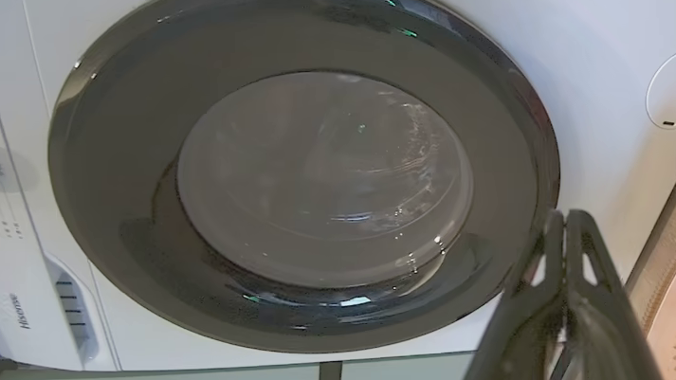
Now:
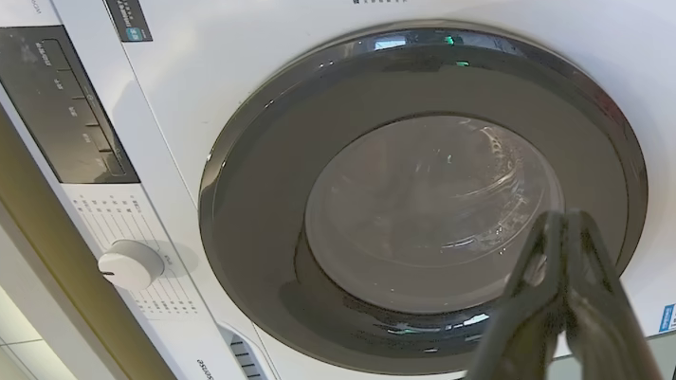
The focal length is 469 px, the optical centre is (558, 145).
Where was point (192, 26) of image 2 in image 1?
out of view
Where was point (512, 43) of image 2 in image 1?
[453, 20]
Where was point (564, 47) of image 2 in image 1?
[504, 41]
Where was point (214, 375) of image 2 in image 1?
[28, 316]
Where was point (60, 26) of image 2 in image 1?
out of view
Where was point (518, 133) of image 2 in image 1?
[438, 114]
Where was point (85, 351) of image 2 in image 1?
out of view
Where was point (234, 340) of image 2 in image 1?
[62, 279]
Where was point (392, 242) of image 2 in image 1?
[274, 203]
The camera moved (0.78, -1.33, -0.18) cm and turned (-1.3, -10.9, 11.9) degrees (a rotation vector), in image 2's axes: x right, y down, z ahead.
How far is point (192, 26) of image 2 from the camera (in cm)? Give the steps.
Same point in image 1: out of view, so can't triangulate
Depth by eye ≈ 39.8 cm
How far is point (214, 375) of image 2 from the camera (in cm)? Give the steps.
Same point in image 1: (28, 316)
Lens distortion: too large to triangulate
Depth by eye ≈ 58.4 cm
